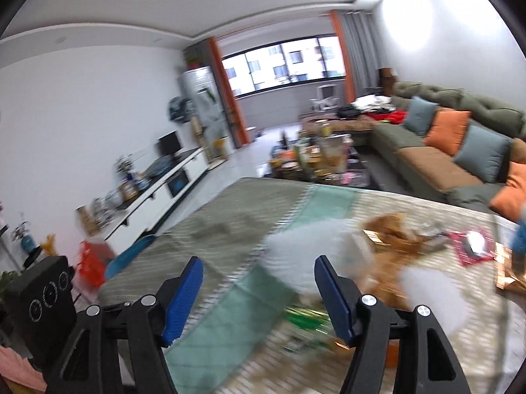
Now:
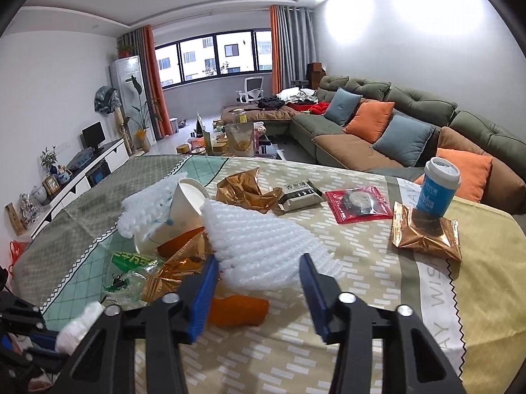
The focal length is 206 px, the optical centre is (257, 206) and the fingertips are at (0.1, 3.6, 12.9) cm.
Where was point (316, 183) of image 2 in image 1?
[441, 224]
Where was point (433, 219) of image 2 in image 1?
[522, 259]
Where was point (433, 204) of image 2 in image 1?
[524, 247]
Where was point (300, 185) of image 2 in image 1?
[428, 226]
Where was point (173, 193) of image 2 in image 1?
[346, 246]
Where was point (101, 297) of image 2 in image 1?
[263, 349]
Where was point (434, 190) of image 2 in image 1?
out of view
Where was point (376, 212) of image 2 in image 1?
[485, 253]
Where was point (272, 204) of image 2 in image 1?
[414, 249]
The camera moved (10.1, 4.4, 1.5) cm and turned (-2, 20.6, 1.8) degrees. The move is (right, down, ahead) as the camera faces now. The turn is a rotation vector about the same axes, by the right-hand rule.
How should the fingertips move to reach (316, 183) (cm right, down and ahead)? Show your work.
Match in image 1: (441, 224)
Lens distortion: too large to triangulate
Estimated depth ~ 28.6 cm
Right of the camera ~ 8.4 cm
Down from the camera ~ -3.3 cm
From the fingertips = (right, down, depth) - fingertips = (8.4, -3.3, 28.6) - (0.1, 3.6, 12.9) = (8.3, -6.9, 15.7) cm
Would the fingertips close on that exact spot? no
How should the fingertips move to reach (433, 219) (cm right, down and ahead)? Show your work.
Match in image 1: (522, 259)
Lens distortion: too large to triangulate
Estimated depth ~ 19.1 cm
Right of the camera ~ 22.5 cm
Down from the camera ~ 1.6 cm
From the fingertips = (right, down, depth) - fingertips = (22.5, 1.6, 19.1) - (0.1, 3.6, 12.9) = (22.4, -2.0, 6.2) cm
Would the fingertips close on that exact spot? no
